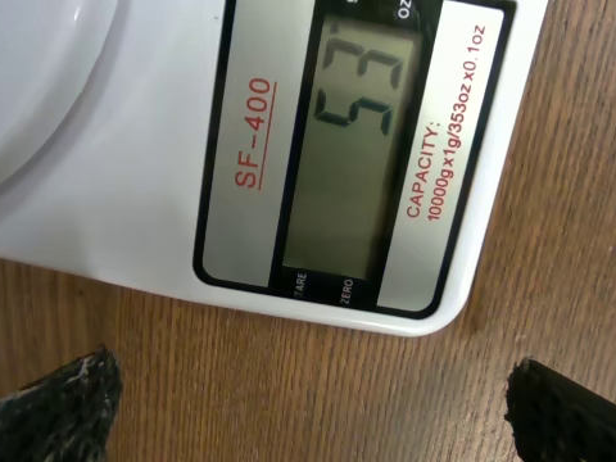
Homework: given the wrist camera view, must the robot's hand move up or down to point directly at the display at 367,51? Reply in plain English. Answer: Shift up.
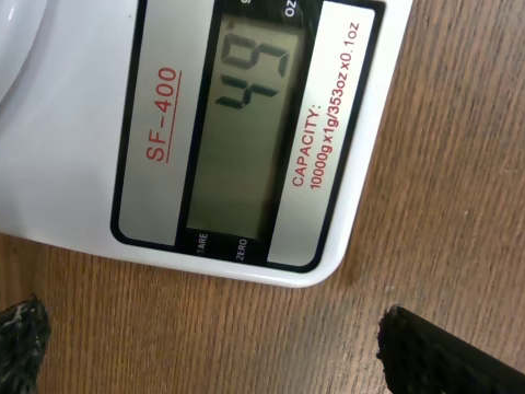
Homework: given the wrist camera view, must the robot's hand move up or down to point directly at the display at 259,45? Reply in plain English. Answer: Shift up.
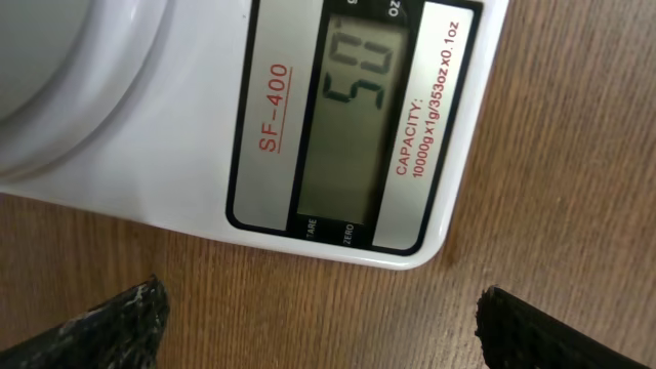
Homework: given the wrist camera view, must the robot's hand move up or down to point directly at the display at 365,42? Reply in plain English. Answer: Shift up.
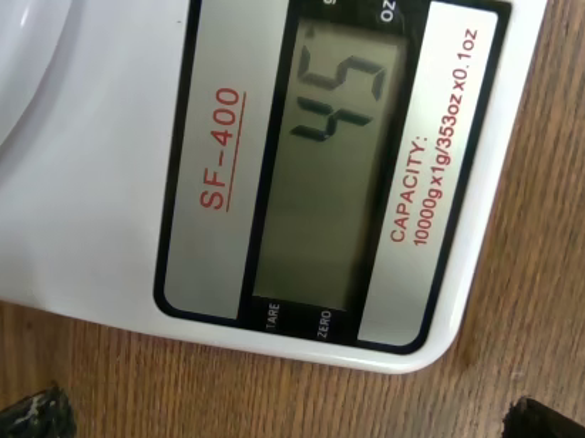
Homework: given the wrist camera view, must the robot's hand move up or down to point directly at the display at 348,59? Reply in plain English. Answer: Shift up.
